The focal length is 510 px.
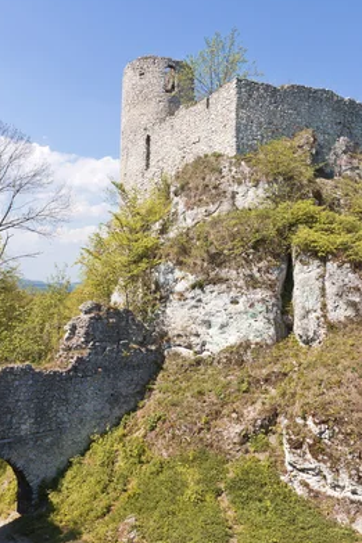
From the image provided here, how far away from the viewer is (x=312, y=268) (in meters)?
18.4

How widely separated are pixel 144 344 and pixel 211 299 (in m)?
3.17

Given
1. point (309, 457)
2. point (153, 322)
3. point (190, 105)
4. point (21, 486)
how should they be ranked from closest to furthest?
1. point (309, 457)
2. point (21, 486)
3. point (153, 322)
4. point (190, 105)

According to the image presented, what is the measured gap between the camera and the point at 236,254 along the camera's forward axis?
19118mm

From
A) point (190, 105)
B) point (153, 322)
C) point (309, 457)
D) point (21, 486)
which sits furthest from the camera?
point (190, 105)

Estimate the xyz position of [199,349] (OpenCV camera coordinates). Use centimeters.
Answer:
(69, 294, 1914)

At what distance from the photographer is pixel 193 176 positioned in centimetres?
2232

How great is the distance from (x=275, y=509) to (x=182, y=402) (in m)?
4.73

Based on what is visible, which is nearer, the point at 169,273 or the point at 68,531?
the point at 68,531

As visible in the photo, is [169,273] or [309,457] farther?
[169,273]

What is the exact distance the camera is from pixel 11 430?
1641cm

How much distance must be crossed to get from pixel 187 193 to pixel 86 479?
472 inches

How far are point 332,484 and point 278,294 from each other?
22.5 feet

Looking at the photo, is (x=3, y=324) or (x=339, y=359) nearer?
(x=339, y=359)

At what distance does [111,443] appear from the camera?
17808mm

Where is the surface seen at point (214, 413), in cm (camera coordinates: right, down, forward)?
(111, 468, 1682)

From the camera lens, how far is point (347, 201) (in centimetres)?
2102

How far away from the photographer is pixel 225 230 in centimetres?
1973

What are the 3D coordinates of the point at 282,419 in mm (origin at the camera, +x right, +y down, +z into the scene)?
(3206, 4656, 16055)

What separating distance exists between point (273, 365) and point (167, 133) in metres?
13.4

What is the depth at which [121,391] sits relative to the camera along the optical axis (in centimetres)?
1887

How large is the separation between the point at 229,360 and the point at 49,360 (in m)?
6.59

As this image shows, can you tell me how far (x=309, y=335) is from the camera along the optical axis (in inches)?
705
